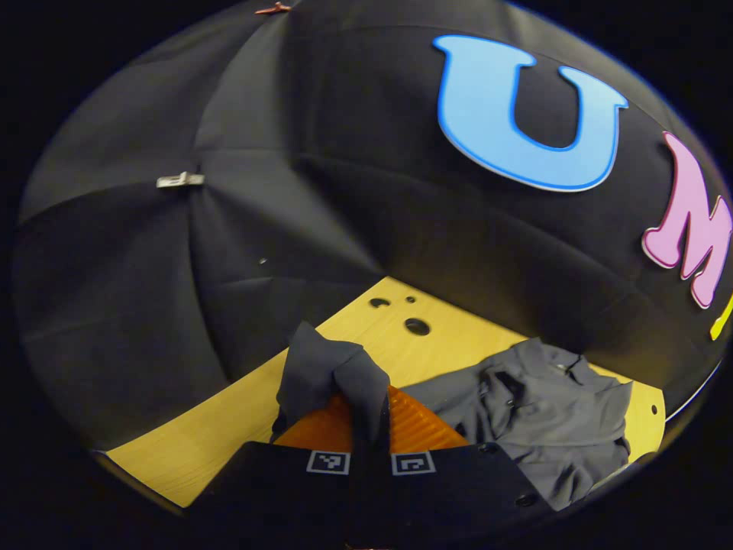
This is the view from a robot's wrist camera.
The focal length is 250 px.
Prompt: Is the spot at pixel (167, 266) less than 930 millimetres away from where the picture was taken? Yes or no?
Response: Yes.

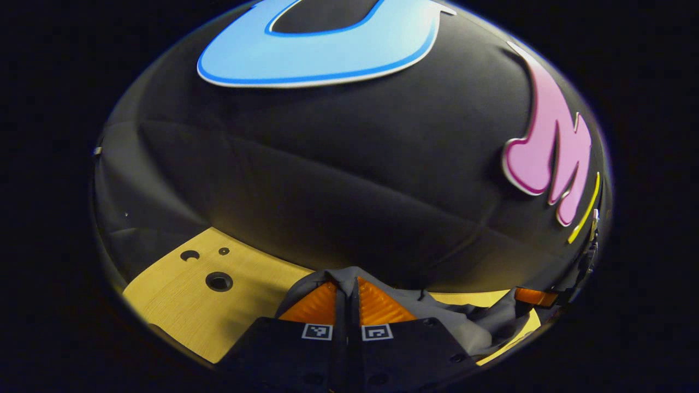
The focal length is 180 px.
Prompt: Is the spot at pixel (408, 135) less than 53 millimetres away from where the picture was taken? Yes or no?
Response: No.

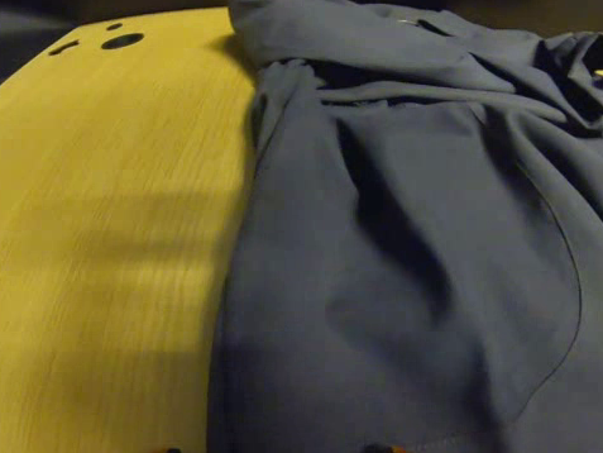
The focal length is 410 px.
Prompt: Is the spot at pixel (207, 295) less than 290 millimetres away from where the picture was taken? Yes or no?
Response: Yes.

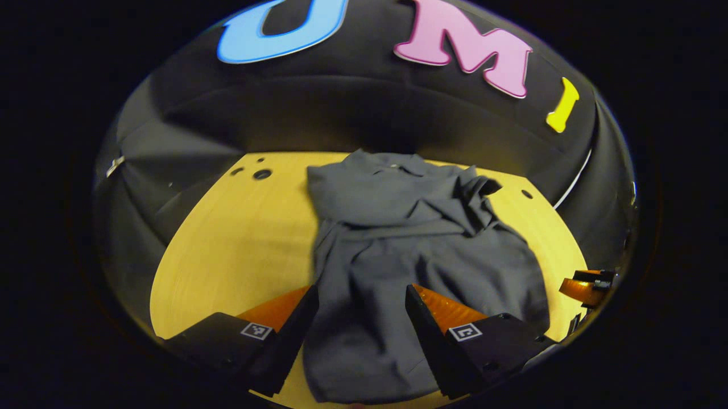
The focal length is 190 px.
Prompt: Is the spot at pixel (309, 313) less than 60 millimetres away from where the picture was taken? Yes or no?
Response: No.

